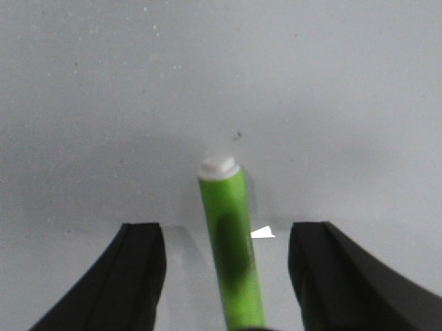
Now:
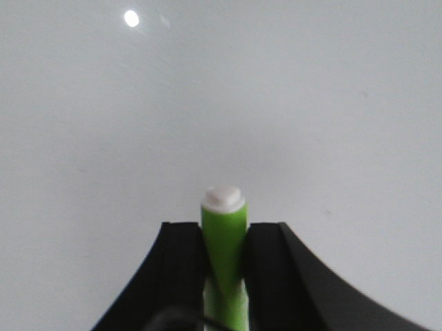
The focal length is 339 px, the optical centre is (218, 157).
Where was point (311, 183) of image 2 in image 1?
[198, 79]
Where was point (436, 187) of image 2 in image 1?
[423, 63]
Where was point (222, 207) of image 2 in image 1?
moved
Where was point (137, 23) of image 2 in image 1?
out of view
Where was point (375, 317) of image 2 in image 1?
on the gripper
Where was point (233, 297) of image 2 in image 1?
moved
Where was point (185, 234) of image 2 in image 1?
on the gripper
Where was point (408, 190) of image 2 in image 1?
[374, 75]
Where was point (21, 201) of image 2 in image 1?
out of view
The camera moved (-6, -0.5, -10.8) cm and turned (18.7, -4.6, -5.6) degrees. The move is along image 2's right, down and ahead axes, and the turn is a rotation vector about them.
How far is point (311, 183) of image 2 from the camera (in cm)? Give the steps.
Same point in image 1: (198, 79)
Lens distortion: small
Without the rotation = (198, 79) rotated by (-18.7, 4.6, 5.6) degrees = (228, 191)
Parallax in x = 228 - 311 = -83 px
Pixels from centre = 228 - 218 = 10 px
Depth = (focal length · move right - pixels from centre · move ahead) / parallax = (339 · (-6) - 10 · (-10.8)) / (-83) = (-2034 - (-108)) / (-83) = -1926 / (-83) = 23.2 cm
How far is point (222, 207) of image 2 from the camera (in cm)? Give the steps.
Same point in image 1: it moved, so can't triangulate
Depth ≈ 10.6 cm
